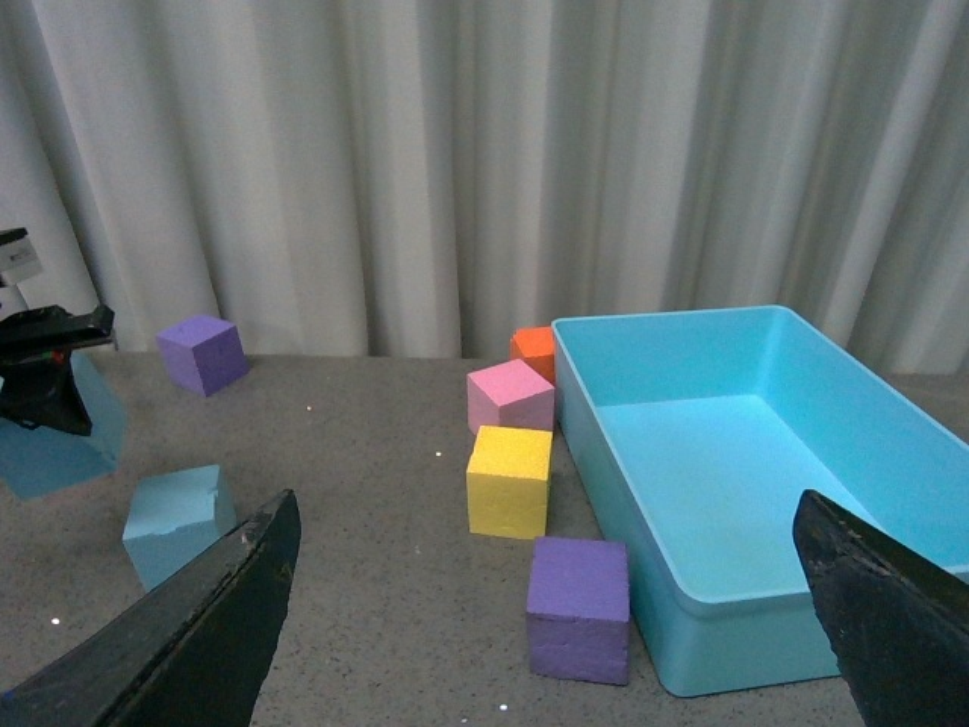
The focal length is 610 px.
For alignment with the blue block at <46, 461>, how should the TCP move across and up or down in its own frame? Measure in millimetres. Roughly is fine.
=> It's 273 mm left and 157 mm down in the gripper's frame.
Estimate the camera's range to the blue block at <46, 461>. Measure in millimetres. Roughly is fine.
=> Close to 360 mm.
